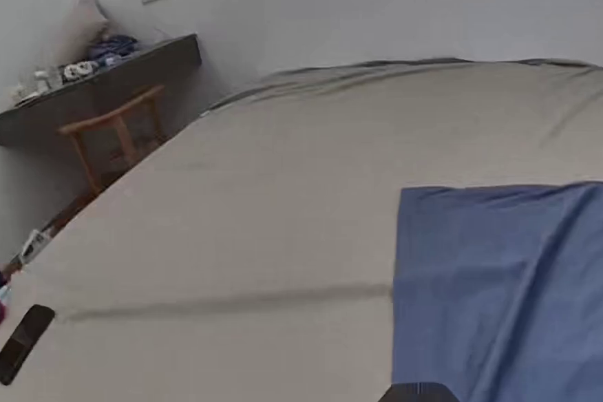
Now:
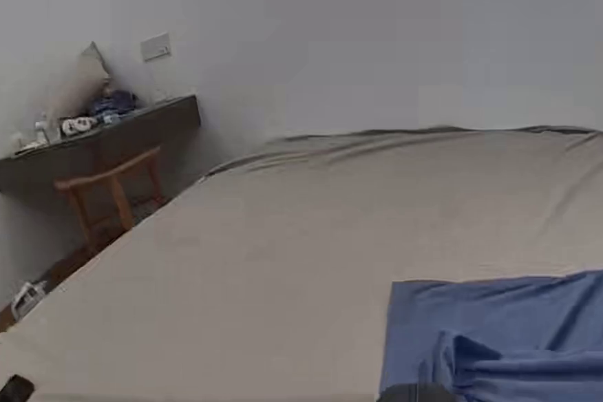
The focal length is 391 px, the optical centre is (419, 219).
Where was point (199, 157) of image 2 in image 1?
[200, 93]
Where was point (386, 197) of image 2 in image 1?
[389, 119]
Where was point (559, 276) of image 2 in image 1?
[556, 185]
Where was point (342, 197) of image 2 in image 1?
[346, 120]
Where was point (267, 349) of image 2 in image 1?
[283, 250]
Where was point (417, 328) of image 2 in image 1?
[424, 227]
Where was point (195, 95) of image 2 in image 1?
[194, 34]
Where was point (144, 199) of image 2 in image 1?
[146, 138]
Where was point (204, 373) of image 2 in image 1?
[223, 276]
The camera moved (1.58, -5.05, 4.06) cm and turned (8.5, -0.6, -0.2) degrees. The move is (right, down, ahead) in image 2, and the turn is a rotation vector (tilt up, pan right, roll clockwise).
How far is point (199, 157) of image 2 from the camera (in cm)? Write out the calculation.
In image 1: (200, 93)
Lens distortion: too large to triangulate
Estimated depth ≈ 157.8 cm
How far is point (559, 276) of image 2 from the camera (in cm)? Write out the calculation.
In image 1: (556, 185)
Lens distortion: too large to triangulate
Estimated depth ≈ 57.4 cm
